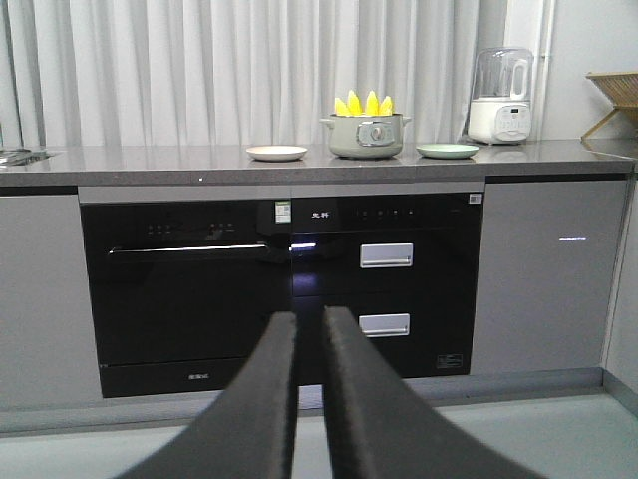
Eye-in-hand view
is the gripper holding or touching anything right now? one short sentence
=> No, it isn't holding or touching anything.
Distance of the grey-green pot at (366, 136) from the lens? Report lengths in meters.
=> approximately 1.59 m
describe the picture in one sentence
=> A kitchen counter with grey cabinets and black built-in appliance fronts, with a pot holding yellow items, two shallow dishes and a white blender on top, and blurry dark gripper fingers in the foreground.
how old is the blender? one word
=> Unknown
